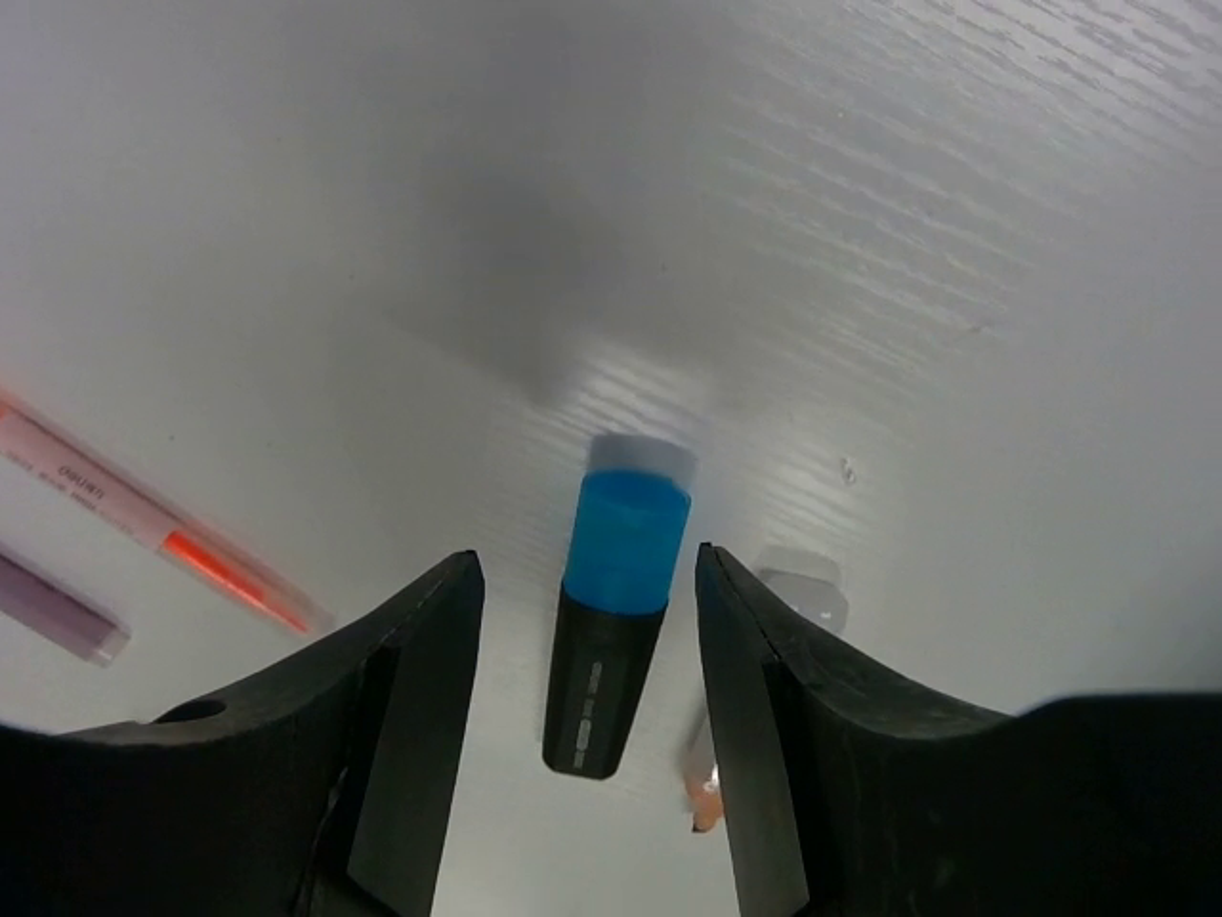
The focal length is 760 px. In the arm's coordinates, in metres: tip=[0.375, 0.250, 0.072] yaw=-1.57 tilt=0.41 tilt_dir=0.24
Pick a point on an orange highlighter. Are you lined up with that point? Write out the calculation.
Orange highlighter: pixel (27, 444)
Where the gripper would land: (604, 492)
Offset right in the image ≈ -0.149 m
Offset up in the image ≈ 0.005 m
Image right, in the arm's axes = (cos(yaw), sin(yaw)) = (cos(-1.57), sin(-1.57)) = (0.001, -1.000)
Image up, in the arm's axes = (-sin(yaw), cos(yaw)) = (1.000, 0.001)
Move = offset right × image right + offset up × image up = -0.149 × (0.001, -1.000) + 0.005 × (1.000, 0.001) = (0.005, 0.149) m
Target = tip + move = (0.375, 0.250) + (0.005, 0.149) = (0.380, 0.399) m
Length of the move = √(0.005² + 0.149²) = 0.149 m
Lined up (within 0.02 m)? 0.149 ≥ 0.02, so no
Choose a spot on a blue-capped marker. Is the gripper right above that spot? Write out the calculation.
Blue-capped marker: pixel (631, 524)
Where the gripper would land: (604, 492)
Offset right in the image ≈ 0.007 m
Offset up in the image ≈ -0.006 m
Image right, in the arm's axes = (cos(yaw), sin(yaw)) = (cos(-1.57), sin(-1.57)) = (0.001, -1.000)
Image up, in the arm's axes = (-sin(yaw), cos(yaw)) = (1.000, 0.001)
Move = offset right × image right + offset up × image up = 0.007 × (0.001, -1.000) + (-0.006) × (1.000, 0.001) = (-0.006, -0.007) m
Target = tip + move = (0.375, 0.250) + (-0.006, -0.007) = (0.369, 0.243) m
Length of the move = √((-0.006)² + (-0.007)²) = 0.009 m
Lined up (within 0.02 m)? 0.009 < 0.02, so yes
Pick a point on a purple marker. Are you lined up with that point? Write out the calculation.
Purple marker: pixel (31, 600)
Where the gripper would land: (604, 492)
Offset right in the image ≈ -0.170 m
Offset up in the image ≈ -0.047 m
Image right, in the arm's axes = (cos(yaw), sin(yaw)) = (cos(-1.57), sin(-1.57)) = (0.001, -1.000)
Image up, in the arm's axes = (-sin(yaw), cos(yaw)) = (1.000, 0.001)
Move = offset right × image right + offset up × image up = -0.170 × (0.001, -1.000) + (-0.047) × (1.000, 0.001) = (-0.047, 0.170) m
Target = tip + move = (0.375, 0.250) + (-0.047, 0.170) = (0.328, 0.420) m
Length of the move = √((-0.047)² + 0.170²) = 0.176 m
Lined up (within 0.02 m)? 0.176 ≥ 0.02, so no
